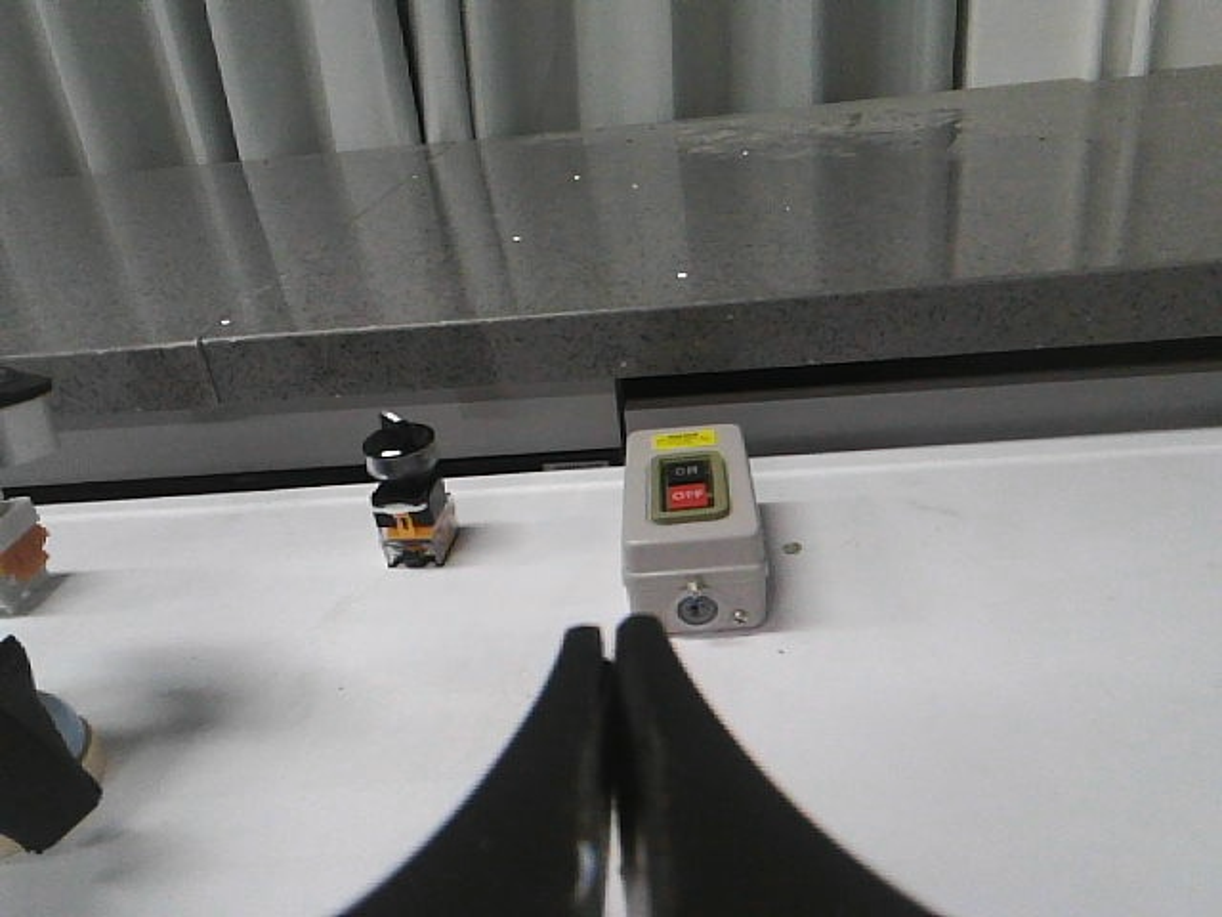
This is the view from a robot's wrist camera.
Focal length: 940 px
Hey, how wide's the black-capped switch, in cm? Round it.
Around 3 cm, I'd say.
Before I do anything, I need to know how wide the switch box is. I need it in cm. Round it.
6 cm
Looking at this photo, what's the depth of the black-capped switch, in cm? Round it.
It's 45 cm away.
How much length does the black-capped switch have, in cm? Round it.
8 cm or so.
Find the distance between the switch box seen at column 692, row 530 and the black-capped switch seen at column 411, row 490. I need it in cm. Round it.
Roughly 14 cm.
